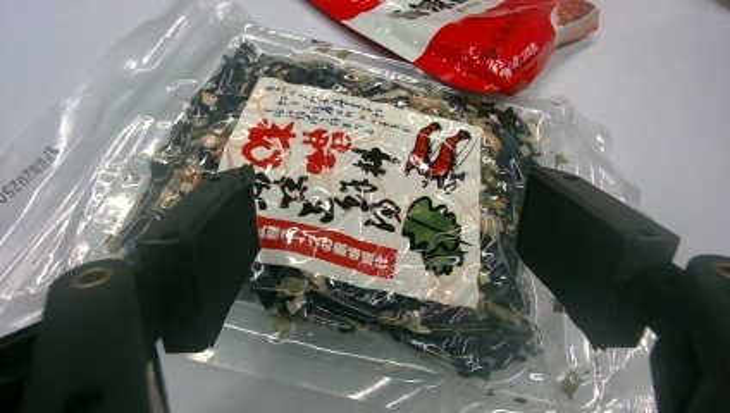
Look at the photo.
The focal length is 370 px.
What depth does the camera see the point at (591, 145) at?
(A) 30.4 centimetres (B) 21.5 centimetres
(B) 21.5 centimetres
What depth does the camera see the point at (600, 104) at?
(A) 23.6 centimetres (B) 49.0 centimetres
(A) 23.6 centimetres
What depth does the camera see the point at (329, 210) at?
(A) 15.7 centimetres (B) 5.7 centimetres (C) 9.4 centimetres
(A) 15.7 centimetres
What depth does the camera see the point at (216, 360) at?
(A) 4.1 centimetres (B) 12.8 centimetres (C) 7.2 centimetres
(B) 12.8 centimetres
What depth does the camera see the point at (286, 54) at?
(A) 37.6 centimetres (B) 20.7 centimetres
(B) 20.7 centimetres
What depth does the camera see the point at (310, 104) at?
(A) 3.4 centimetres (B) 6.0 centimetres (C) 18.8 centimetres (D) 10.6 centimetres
(C) 18.8 centimetres
